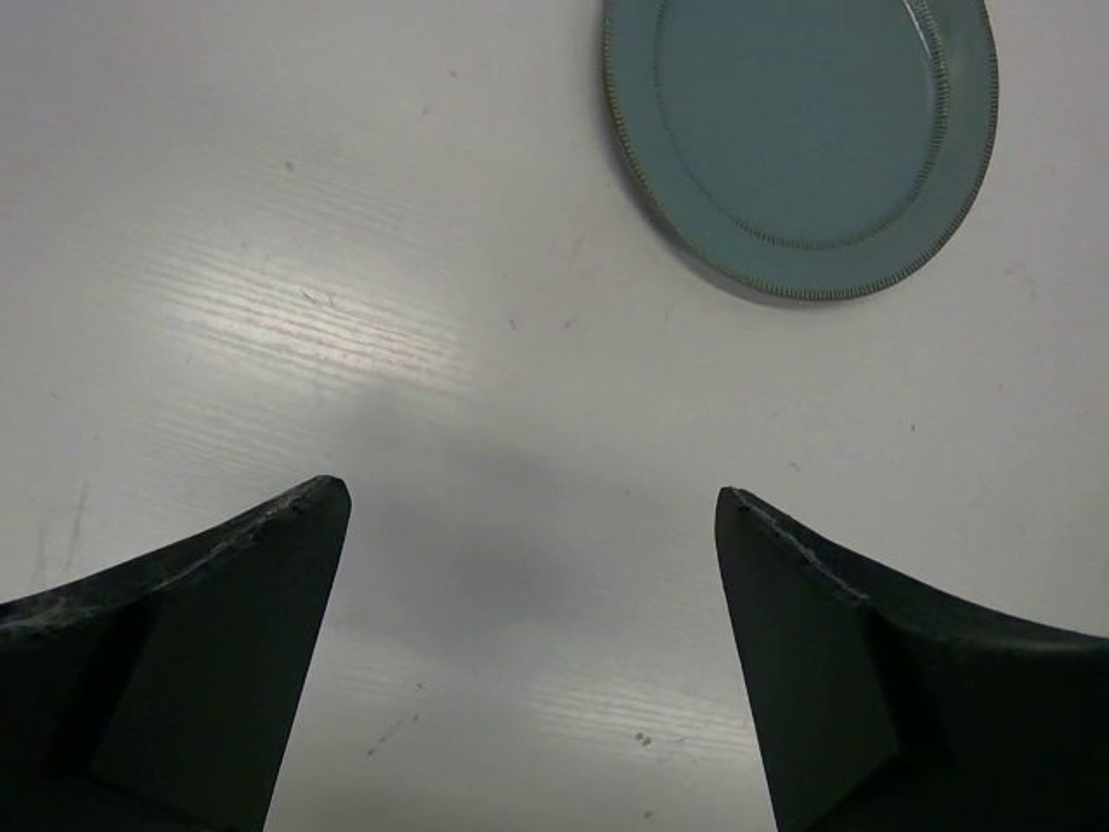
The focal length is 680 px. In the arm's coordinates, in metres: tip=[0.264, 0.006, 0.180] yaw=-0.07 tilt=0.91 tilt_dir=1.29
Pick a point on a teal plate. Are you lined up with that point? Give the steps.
Teal plate: pixel (801, 139)
Spot straight below the gripper: (446, 459)
Offset right in the picture ≈ 0.172 m
Offset up in the picture ≈ 0.158 m
Picture right, in the arm's axes = (cos(yaw), sin(yaw)) = (cos(-0.07), sin(-0.07)) = (0.998, -0.070)
Picture up, in the arm's axes = (-sin(yaw), cos(yaw)) = (0.070, 0.998)
Move = offset right · picture right + offset up · picture up = 0.172 · (0.998, -0.070) + 0.158 · (0.070, 0.998) = (0.183, 0.146) m
Goal = tip + move = (0.264, 0.006) + (0.183, 0.146) = (0.447, 0.152) m
Distance to move = √(0.183² + 0.146²) = 0.234 m
Lined up (within 0.02 m)? 0.234 ≥ 0.02, so no
